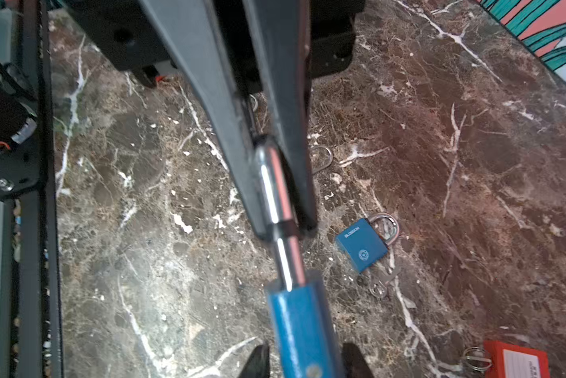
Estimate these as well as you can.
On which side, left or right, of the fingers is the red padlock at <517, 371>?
Right, as far as I can tell.

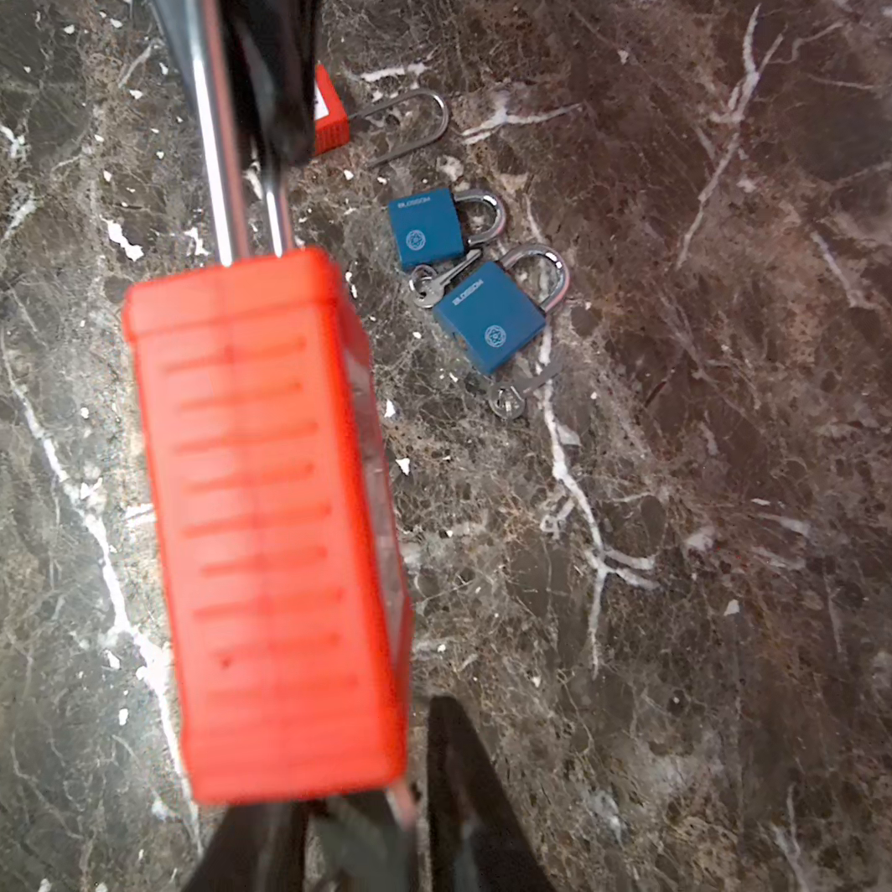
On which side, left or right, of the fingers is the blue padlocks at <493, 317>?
Right, as far as I can tell.

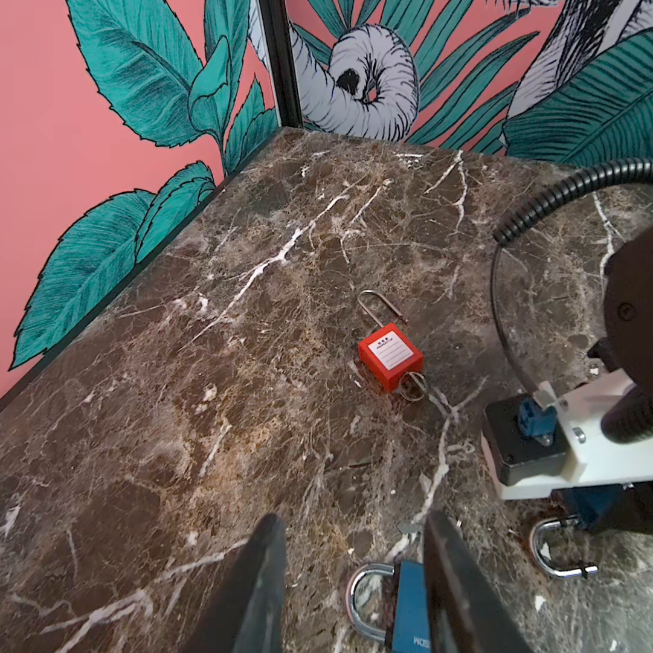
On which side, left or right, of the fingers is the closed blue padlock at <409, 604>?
Right, as far as I can tell.

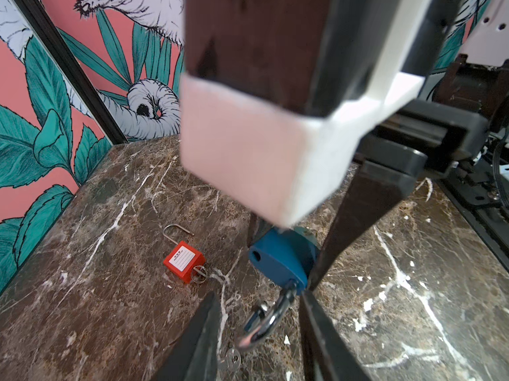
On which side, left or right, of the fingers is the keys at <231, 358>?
Left, as far as I can tell.

